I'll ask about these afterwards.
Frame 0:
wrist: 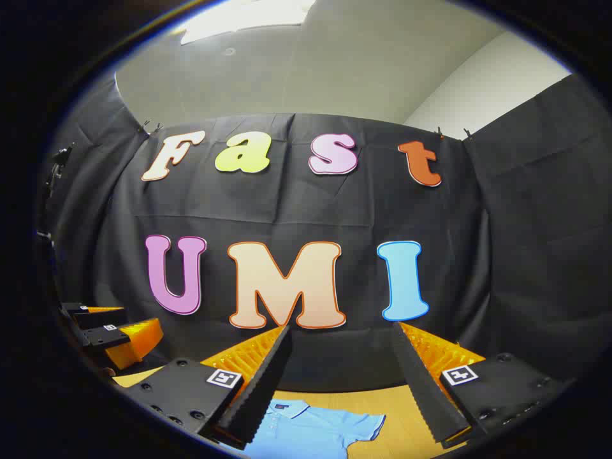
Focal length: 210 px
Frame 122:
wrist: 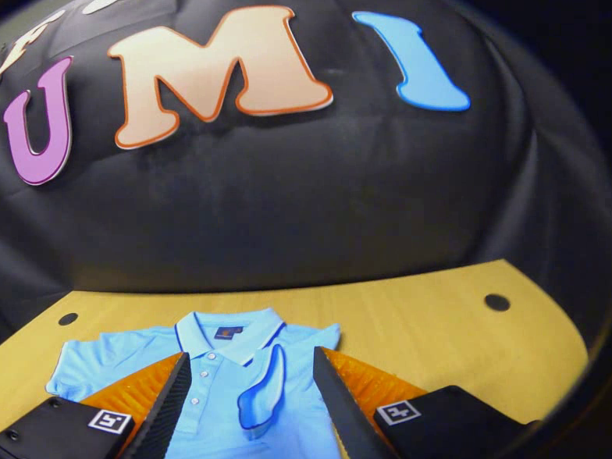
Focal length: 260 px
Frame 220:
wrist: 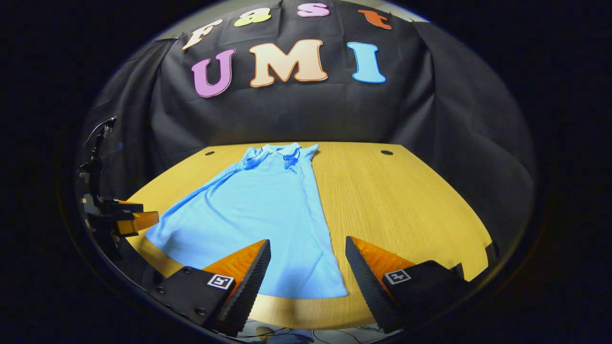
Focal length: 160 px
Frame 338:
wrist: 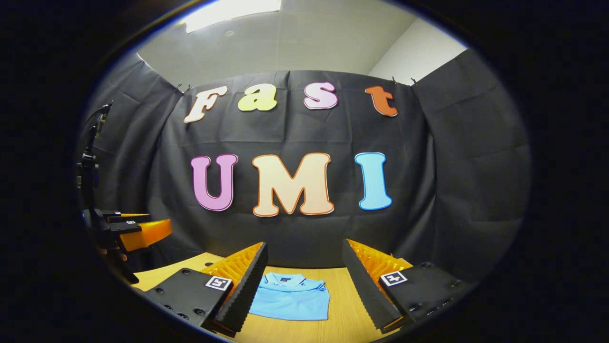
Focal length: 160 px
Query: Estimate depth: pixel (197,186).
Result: Approximately 0.589 m.
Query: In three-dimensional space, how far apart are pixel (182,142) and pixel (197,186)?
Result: roughly 0.299 m
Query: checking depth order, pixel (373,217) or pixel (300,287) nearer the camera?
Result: Pixel (300,287).
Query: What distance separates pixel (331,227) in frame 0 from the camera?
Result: Somewhere near 0.644 m.
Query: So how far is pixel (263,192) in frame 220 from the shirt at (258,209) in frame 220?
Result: Straight line: 0.067 m.
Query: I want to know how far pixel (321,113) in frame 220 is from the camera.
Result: It's 0.649 m away.
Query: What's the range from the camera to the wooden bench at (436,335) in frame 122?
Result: About 0.284 m from the camera.
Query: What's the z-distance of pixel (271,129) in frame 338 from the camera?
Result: 0.691 m, roughly.
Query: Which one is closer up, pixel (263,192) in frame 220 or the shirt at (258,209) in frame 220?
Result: The shirt at (258,209) in frame 220, I think.
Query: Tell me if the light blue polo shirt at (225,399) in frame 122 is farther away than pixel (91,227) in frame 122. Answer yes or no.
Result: No
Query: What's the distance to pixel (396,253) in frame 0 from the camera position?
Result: 0.604 m or so.
